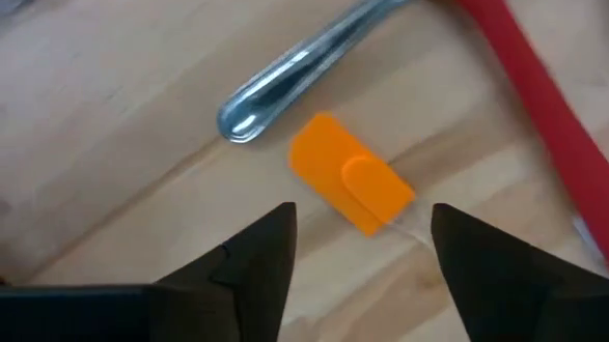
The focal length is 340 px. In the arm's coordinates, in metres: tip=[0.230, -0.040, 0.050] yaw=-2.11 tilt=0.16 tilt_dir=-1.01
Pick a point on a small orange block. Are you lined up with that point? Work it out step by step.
Small orange block: at (348, 180)
Going straight down, the gripper lands at: (350, 180)
Offset right in the picture: about -0.001 m
Offset up in the picture: about -0.001 m
Picture right, in the arm's axes = (cos(yaw), sin(yaw)) = (cos(-2.11), sin(-2.11)) = (-0.513, -0.858)
Picture up, in the arm's axes = (-sin(yaw), cos(yaw)) = (0.858, -0.513)
Move = offset right * picture right + offset up * picture up = -0.001 * (-0.513, -0.858) + (-0.001) * (0.858, -0.513) = (0.000, 0.001) m
Goal = tip + move = (0.230, -0.040) + (0.000, 0.001) = (0.230, -0.039) m
Length of the move = sqrt(0.000^2 + 0.001^2) = 0.001 m
Lined up (within 0.02 m)? 0.001 < 0.02, so yes
